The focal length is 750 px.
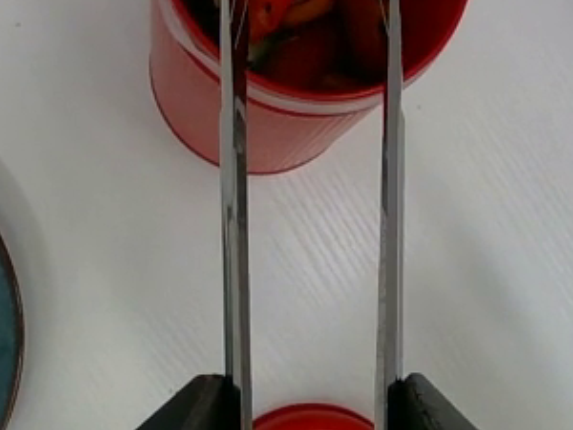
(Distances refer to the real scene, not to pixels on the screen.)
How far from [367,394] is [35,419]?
6.51 inches

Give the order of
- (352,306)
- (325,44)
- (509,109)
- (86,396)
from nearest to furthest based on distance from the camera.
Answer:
(325,44) → (86,396) → (352,306) → (509,109)

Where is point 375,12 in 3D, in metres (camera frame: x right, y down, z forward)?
(0.037, -0.083, 0.318)

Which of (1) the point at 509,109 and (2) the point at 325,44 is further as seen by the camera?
(1) the point at 509,109

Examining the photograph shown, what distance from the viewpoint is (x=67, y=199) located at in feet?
1.20

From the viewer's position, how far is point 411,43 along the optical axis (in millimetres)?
263

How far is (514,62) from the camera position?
414mm

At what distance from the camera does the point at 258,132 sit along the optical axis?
292mm

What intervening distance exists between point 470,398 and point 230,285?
0.14m

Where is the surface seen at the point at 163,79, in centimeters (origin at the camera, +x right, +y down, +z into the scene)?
(-5.3, -5.8, 33.3)

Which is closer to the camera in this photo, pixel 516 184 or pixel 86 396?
pixel 86 396

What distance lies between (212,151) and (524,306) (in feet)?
0.61

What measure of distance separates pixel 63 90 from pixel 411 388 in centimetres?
28.3

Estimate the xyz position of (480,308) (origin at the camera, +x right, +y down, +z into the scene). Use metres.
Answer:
(0.104, 0.051, 0.397)

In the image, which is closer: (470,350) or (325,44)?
(325,44)

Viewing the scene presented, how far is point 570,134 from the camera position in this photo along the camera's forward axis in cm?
41.6

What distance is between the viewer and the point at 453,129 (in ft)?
1.32

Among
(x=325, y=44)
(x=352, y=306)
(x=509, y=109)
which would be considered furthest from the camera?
(x=509, y=109)

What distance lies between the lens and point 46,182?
0.36 m

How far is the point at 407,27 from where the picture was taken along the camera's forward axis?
0.28 m

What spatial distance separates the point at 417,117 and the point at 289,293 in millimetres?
115

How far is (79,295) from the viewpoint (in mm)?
361

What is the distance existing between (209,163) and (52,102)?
0.08m
